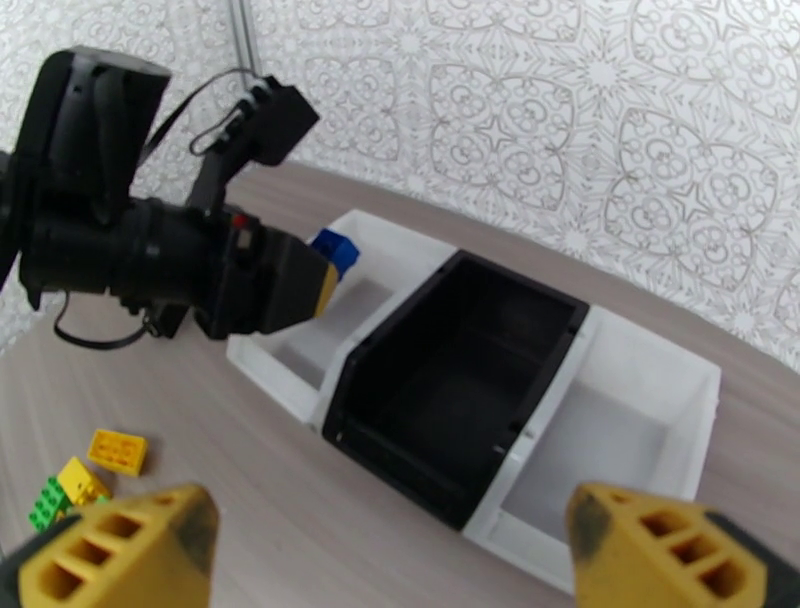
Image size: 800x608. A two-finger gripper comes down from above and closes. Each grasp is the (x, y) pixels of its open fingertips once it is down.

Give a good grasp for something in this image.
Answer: [[122, 489], [137, 429]]

